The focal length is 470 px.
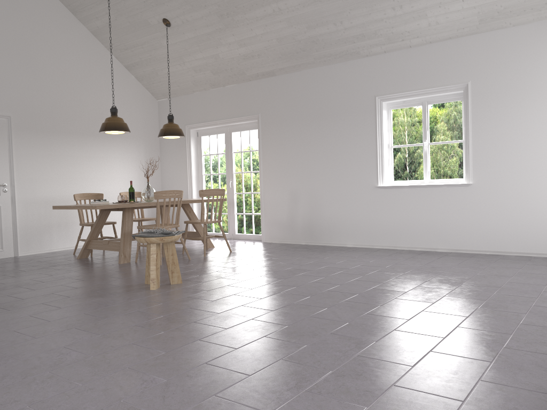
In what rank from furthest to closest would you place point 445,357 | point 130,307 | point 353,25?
point 353,25 → point 130,307 → point 445,357

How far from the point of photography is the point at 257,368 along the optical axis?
2.34m

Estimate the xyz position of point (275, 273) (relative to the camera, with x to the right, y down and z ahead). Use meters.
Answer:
(0.02, 0.71, 4.93)

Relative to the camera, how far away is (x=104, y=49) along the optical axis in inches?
323

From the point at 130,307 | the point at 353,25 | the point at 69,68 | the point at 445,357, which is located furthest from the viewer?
the point at 69,68

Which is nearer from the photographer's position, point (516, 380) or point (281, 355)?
point (516, 380)

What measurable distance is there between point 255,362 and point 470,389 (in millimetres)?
1020

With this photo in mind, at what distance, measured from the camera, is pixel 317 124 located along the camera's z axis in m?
7.04

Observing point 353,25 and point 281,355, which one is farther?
point 353,25

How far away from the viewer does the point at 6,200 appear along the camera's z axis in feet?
22.6

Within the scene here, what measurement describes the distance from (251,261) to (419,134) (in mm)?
2821

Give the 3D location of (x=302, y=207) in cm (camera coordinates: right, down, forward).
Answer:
(45, 4, 727)

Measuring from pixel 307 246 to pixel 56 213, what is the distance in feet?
13.1

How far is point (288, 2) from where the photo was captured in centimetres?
614

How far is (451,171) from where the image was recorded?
20.1 ft

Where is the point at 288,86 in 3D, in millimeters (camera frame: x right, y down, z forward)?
(235, -1825, 7307)

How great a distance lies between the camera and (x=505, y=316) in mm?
3081

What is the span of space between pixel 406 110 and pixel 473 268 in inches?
99.4

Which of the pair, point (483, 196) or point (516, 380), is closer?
point (516, 380)

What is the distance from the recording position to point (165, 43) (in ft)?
25.0

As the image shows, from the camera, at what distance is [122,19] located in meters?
7.45

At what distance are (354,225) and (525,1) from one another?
3.37 meters

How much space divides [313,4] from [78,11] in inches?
158
